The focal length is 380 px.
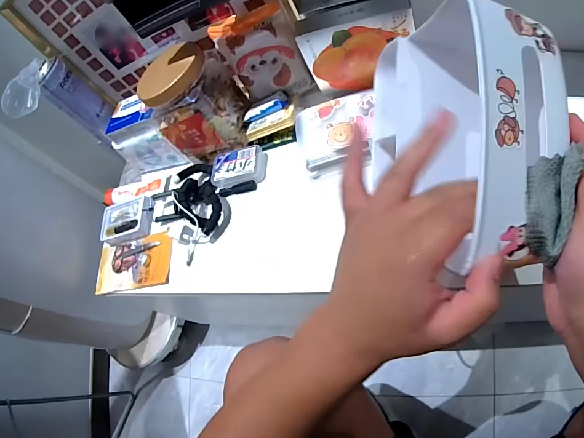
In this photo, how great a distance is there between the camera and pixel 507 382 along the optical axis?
63.0 centimetres

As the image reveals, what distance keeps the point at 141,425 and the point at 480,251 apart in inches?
42.87

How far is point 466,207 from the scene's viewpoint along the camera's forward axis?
20.3 cm

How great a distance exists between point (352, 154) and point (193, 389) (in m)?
0.881

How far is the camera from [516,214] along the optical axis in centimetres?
20.9

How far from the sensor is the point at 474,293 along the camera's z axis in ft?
0.663

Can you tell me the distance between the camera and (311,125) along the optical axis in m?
0.527

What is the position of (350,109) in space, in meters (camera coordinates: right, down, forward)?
(0.076, -0.156, 0.519)

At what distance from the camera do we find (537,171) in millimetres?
209

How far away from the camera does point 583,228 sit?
7.26 inches

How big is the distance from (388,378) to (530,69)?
27.90 inches

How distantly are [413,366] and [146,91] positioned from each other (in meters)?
0.731

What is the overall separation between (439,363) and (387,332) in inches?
23.93

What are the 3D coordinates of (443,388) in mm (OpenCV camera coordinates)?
(304, 356, 686)

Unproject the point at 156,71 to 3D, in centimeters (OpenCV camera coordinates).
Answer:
(-21.3, -21.7, 50.9)

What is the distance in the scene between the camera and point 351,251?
254 millimetres

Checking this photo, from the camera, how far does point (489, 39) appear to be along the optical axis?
19.6 cm
